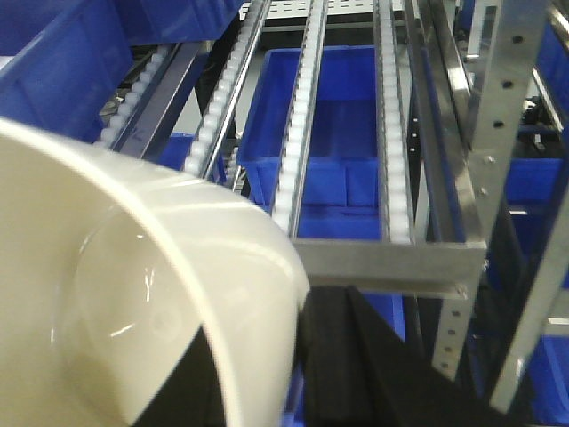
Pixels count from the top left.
**Question:** Please report the distance between the lens and the white bin located at (134, 294). Use centimeters. No need to be exact. Leave out the unit.
**Answer:** 16

**Question:** Point (41, 191) from the white bin located at (134, 294), distance in centimeters? No need to be exact. Leave out the unit.
**Answer:** 5

**Question:** I'm trying to figure out how much farther back point (321, 35) is than point (12, 292). Any idea in centimeters? No need to be exact. Leave out the unit.
**Answer:** 73

**Question:** How far do you reckon point (457, 216) is from point (440, 198) in centimeters? No need to be exact. Leave out the unit.
**Answer:** 5

